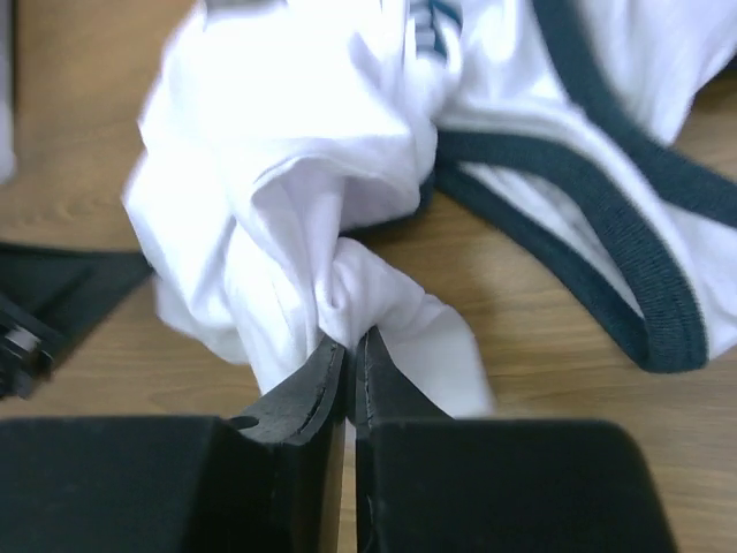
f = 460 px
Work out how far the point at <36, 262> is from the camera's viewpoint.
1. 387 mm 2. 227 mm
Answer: 2.
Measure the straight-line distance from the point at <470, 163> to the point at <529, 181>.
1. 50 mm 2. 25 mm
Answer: 2.
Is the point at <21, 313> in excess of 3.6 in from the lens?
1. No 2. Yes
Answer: 2.
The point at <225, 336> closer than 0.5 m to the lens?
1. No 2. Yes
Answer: 2.
